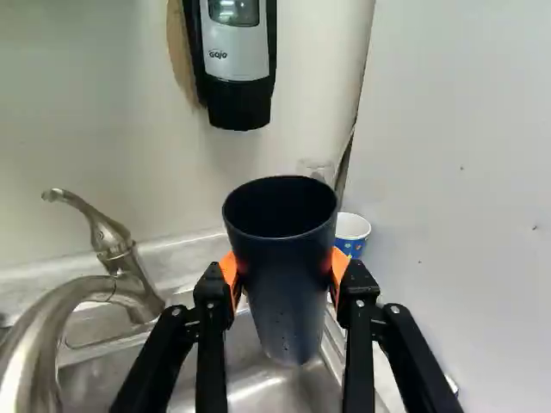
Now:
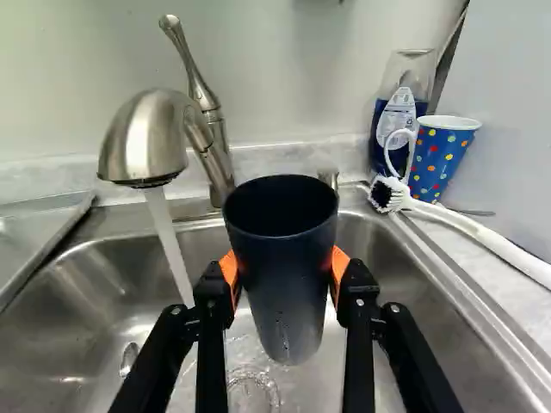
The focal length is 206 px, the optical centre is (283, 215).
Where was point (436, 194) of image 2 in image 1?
hidden
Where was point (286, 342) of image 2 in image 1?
moved
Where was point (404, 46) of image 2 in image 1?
[310, 151]
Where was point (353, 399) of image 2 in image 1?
on the gripper
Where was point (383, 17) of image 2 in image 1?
[288, 133]
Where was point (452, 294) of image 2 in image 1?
hidden
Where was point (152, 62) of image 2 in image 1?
[56, 183]
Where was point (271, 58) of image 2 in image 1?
[188, 170]
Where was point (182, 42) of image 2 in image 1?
[76, 200]
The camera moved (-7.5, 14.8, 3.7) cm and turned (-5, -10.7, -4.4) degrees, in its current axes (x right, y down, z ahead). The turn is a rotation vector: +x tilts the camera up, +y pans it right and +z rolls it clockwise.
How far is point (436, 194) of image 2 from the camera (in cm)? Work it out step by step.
In image 1: hidden, so can't triangulate
Estimated depth: about 36.4 cm
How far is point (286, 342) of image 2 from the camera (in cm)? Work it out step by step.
In image 1: it moved, so can't triangulate
Estimated depth: about 15.7 cm
